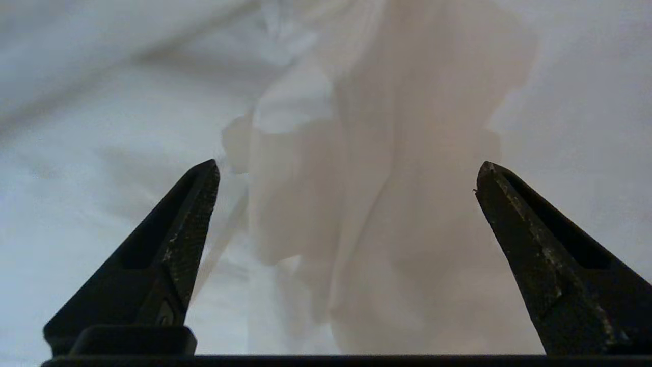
The camera is separated from the surface at x=569, y=309 by 0.08 m.
The actual distance between the surface at x=544, y=280 and the surface at x=569, y=309 is close to 0.01 m.
The estimated depth of the surface at x=544, y=280 from the camera is 0.08 m.
